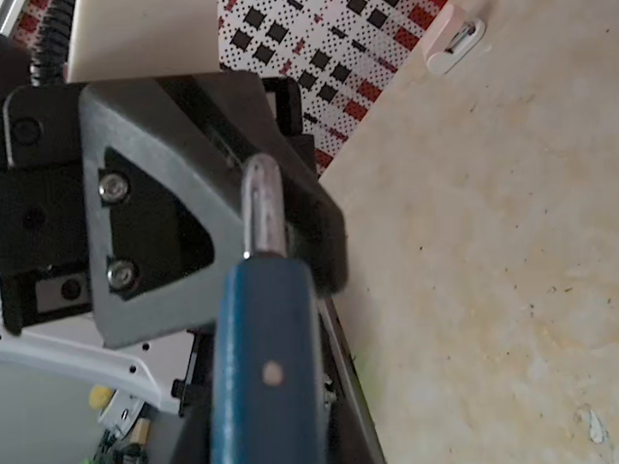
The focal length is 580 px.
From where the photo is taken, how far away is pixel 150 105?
0.14 m

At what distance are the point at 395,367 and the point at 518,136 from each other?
0.21 meters

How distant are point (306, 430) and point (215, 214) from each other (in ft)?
0.15

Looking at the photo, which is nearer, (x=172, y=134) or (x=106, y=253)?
(x=172, y=134)

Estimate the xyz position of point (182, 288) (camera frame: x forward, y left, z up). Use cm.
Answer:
(12.8, 2.8, -1.1)

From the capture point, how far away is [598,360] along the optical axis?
0.39 metres

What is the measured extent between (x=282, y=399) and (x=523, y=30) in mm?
529

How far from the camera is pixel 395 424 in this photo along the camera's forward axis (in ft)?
1.67

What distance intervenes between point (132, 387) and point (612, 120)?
40.6 centimetres

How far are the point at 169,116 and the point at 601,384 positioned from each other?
337 mm

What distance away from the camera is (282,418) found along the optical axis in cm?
7.7

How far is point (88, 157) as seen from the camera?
5.85 inches

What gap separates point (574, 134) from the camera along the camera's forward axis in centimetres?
44.8

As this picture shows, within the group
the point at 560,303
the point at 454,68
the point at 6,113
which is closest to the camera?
the point at 6,113

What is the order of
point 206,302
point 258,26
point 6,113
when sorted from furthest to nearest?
point 258,26 > point 6,113 > point 206,302

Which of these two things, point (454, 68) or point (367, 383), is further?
point (454, 68)

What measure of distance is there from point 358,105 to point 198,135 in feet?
2.18

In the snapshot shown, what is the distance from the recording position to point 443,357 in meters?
0.49

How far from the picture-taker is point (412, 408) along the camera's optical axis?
1.633 ft

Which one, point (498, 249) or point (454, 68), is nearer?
point (498, 249)

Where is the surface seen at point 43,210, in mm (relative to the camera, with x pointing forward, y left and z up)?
(158, 75, 6)

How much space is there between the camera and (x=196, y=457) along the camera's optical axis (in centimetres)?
8.3

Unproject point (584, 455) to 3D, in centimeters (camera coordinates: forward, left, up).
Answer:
(37.8, -15.6, -11.5)
